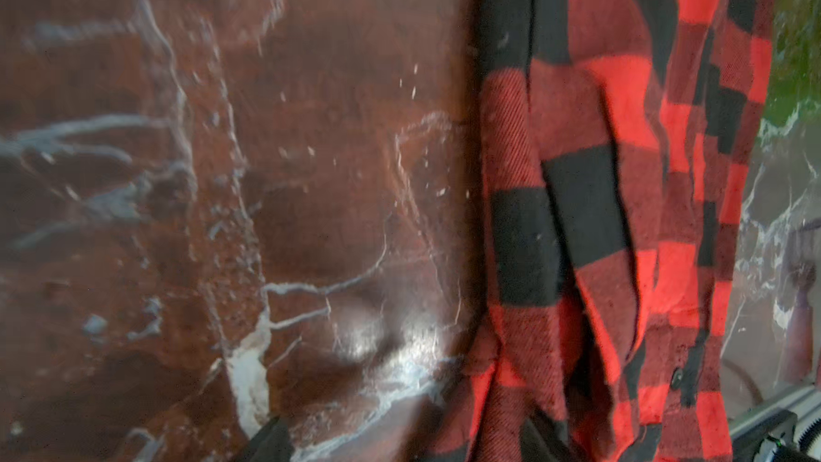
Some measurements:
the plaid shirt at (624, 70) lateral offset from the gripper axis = 9.1 cm right
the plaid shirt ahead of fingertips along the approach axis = 8.2 cm
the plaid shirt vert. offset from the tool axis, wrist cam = 9.5 cm up
